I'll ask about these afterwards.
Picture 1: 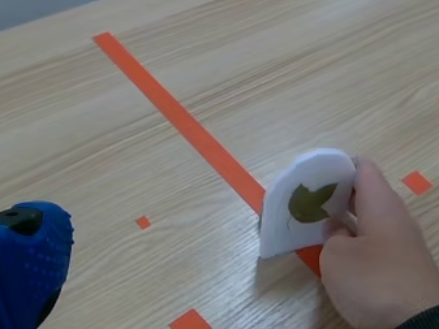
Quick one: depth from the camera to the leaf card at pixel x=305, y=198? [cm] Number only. 32.4
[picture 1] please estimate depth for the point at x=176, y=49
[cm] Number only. 52.8
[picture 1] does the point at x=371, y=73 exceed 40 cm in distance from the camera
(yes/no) Yes
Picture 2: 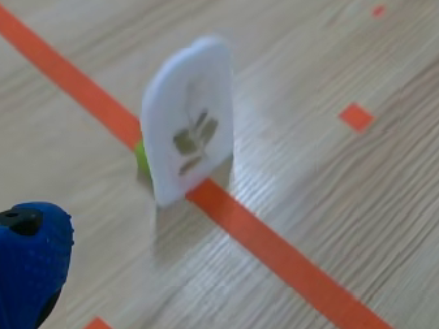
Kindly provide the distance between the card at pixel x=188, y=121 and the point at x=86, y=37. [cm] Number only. 16.4
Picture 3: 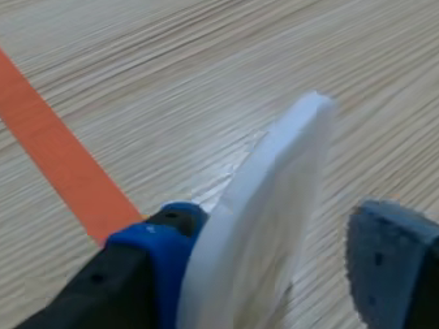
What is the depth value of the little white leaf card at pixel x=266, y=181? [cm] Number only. 10.2
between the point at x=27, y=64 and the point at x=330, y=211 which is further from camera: point at x=27, y=64
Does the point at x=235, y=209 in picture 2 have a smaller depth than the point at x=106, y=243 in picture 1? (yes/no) Yes
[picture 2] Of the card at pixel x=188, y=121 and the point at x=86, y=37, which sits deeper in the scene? point at x=86, y=37
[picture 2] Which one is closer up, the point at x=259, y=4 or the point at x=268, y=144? point at x=268, y=144
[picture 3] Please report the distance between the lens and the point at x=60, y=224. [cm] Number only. 19.2
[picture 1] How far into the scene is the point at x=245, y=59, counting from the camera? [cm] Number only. 52.0
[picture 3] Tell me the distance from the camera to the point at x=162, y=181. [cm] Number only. 20.7
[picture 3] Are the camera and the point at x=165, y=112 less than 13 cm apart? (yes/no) No
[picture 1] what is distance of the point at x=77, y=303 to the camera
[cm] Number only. 33.1
